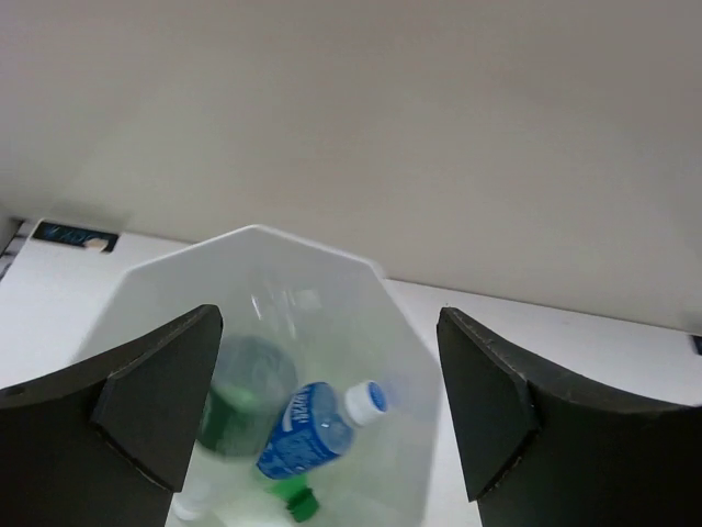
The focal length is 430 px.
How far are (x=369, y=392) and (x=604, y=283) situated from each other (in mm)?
419

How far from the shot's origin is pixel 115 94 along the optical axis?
16.45 inches

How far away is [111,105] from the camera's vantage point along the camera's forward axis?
1.409 ft

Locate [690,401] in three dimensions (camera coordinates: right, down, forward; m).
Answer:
(0.486, 0.186, 0.595)

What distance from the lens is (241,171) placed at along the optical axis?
48.4cm

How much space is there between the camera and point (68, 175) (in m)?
0.517

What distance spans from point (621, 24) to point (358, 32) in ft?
0.653

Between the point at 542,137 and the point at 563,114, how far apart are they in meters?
0.027

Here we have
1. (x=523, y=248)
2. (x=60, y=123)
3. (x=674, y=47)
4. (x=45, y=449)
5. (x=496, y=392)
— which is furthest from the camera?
(x=523, y=248)

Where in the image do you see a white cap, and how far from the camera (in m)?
(184, 508), 0.444 m

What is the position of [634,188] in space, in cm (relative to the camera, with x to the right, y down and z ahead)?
(30.1, -8.2, 43.9)

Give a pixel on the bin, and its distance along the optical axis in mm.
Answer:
(258, 233), 296 mm

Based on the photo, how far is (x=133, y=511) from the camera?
95 millimetres

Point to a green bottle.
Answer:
(244, 396)

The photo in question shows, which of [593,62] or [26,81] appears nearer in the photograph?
[593,62]

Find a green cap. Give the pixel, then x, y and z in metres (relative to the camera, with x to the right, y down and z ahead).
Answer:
[298, 506], at (-0.044, 0.242, 0.434)

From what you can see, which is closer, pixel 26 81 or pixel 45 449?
pixel 45 449

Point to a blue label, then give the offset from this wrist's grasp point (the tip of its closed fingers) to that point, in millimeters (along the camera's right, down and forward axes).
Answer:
(309, 426), offset (-20, 108, 187)

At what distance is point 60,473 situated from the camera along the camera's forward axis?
0.233ft

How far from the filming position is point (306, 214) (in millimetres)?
534

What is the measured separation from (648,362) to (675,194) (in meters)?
0.295

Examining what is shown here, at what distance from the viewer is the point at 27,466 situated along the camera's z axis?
6.4cm
